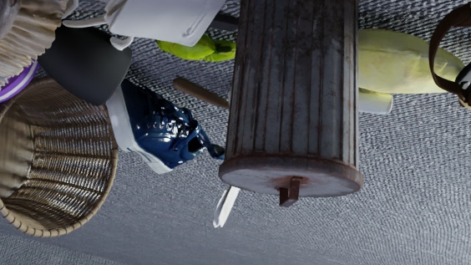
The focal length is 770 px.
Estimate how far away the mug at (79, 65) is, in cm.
91.4
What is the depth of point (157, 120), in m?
1.06
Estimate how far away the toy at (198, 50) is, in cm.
89.5
